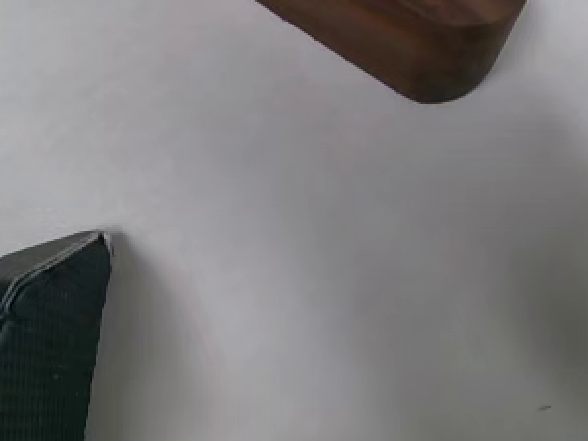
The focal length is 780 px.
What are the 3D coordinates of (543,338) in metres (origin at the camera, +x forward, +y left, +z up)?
(0.106, -0.034, -0.016)

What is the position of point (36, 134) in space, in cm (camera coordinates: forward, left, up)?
(11.5, 3.8, 1.3)

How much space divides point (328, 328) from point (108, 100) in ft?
0.159

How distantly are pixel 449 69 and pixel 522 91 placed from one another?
0.017 meters

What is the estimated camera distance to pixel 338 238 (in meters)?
0.111

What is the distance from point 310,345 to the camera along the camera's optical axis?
10.4cm

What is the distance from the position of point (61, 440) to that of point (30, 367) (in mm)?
11

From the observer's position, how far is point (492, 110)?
0.121 m

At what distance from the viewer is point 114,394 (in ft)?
0.329

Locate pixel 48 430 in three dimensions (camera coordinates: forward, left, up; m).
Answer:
(0.078, 0.025, -0.021)

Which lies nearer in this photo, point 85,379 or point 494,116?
point 85,379

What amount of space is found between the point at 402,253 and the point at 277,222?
18mm

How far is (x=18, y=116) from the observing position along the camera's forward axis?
11.7 cm

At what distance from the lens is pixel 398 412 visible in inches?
3.98

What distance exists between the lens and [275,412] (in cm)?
10.0

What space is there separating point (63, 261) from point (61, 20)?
0.055 meters

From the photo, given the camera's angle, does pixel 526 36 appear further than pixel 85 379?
Yes

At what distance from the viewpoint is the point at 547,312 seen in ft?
0.352

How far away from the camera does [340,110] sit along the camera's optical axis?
12.0 centimetres
